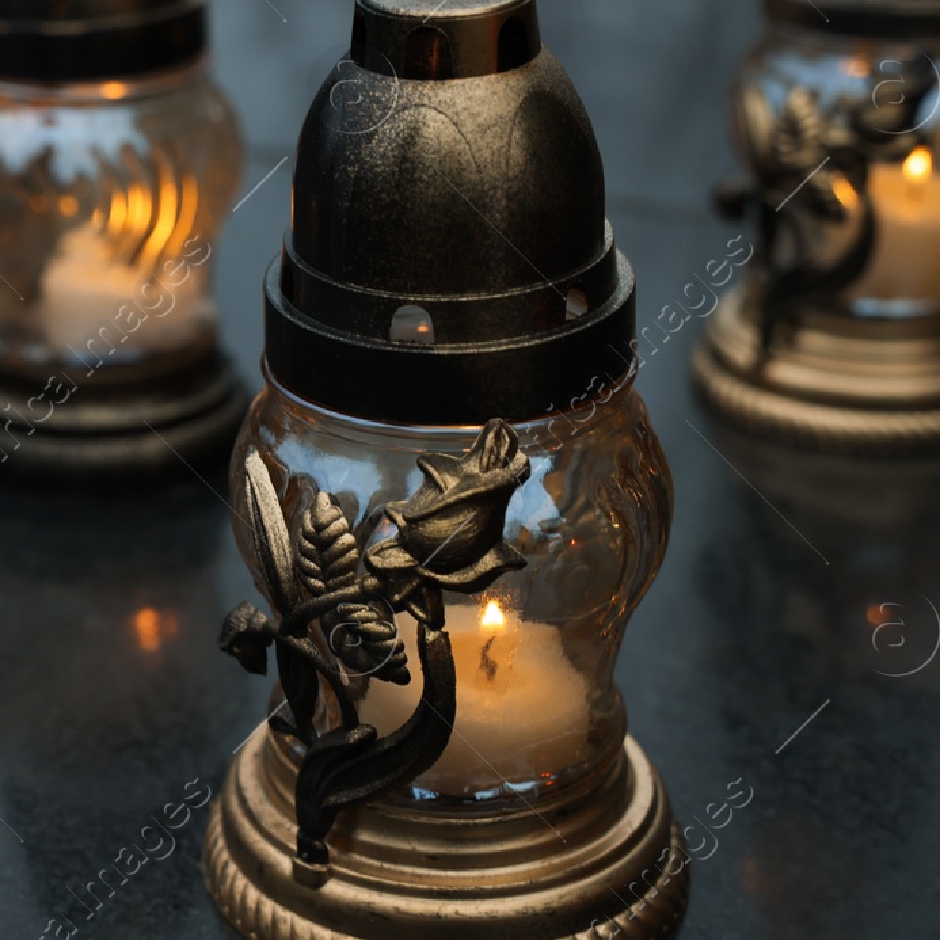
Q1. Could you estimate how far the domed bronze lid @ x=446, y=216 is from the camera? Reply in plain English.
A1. In this image, the depth of the domed bronze lid @ x=446, y=216 is roughly 66.7 cm.

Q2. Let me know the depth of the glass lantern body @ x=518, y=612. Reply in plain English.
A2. The camera sees the glass lantern body @ x=518, y=612 at a depth of 69.6 cm.

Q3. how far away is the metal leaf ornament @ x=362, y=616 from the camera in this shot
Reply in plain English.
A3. The metal leaf ornament @ x=362, y=616 has a depth from the camera of 67.6 cm.

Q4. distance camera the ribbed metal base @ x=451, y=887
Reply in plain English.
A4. The distance between the lens and the ribbed metal base @ x=451, y=887 is 70.5 cm.

